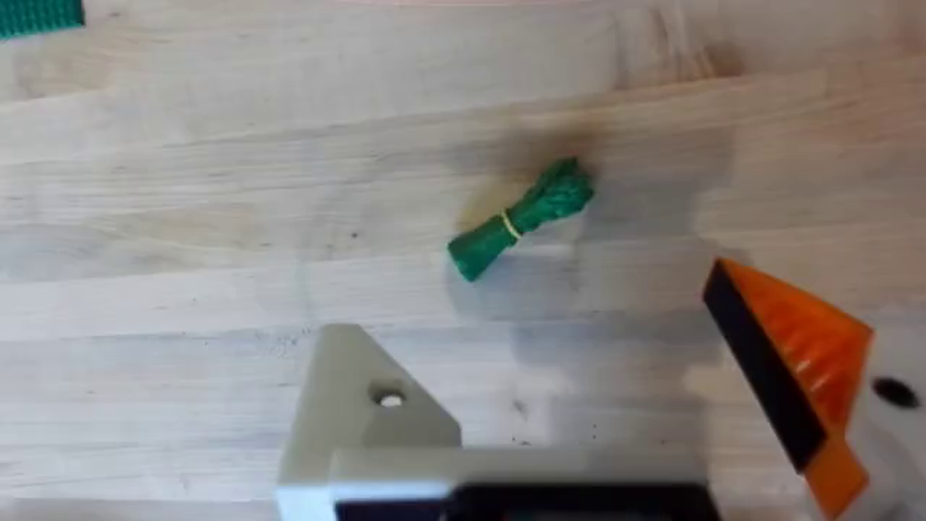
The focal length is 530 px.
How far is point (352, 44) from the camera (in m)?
0.353
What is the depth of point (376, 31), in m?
0.350
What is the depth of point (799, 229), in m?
0.310
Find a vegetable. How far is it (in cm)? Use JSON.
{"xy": [521, 220], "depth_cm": 32.2}
